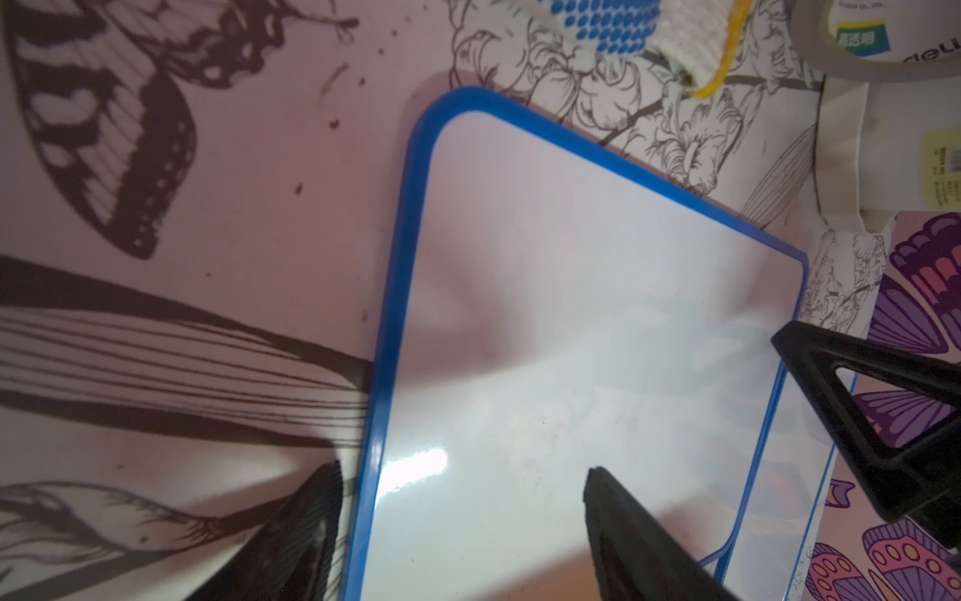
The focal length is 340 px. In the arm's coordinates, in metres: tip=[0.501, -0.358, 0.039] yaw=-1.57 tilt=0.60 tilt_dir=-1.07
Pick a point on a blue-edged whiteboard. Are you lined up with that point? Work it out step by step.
Blue-edged whiteboard: pixel (588, 303)
Where the gripper would land, going straight down: (441, 454)
Error right in the image ≈ 0.060 m
Error up in the image ≈ 0.040 m
Image right, in the arm's axes = (cos(yaw), sin(yaw)) = (cos(-1.57), sin(-1.57)) = (0.001, -1.000)
Image up, in the arm's axes = (-sin(yaw), cos(yaw)) = (1.000, 0.001)
Move = error right * image right + error up * image up = 0.060 * (0.001, -1.000) + 0.040 * (1.000, 0.001) = (0.040, -0.060) m
New position = tip + move = (0.501, -0.358) + (0.040, -0.060) = (0.541, -0.418) m
Distance to move = sqrt(0.040^2 + (-0.060)^2) = 0.072 m
Lined up (within 0.02 m)? 0.072 >= 0.02, so no
